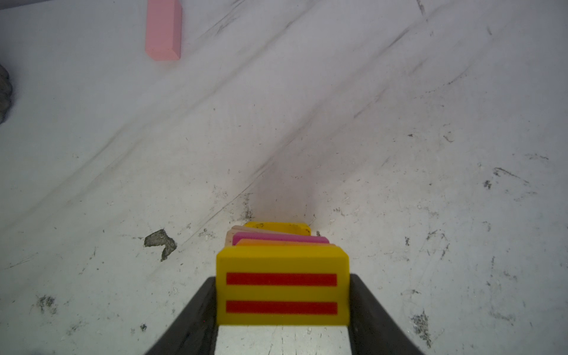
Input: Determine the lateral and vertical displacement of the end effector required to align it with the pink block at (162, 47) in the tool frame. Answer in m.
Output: 0.116 metres to the left, 0.102 metres up
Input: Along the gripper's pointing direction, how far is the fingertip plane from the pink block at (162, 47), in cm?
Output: 17.3 centimetres
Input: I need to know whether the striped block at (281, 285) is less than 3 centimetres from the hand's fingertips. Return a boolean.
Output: true
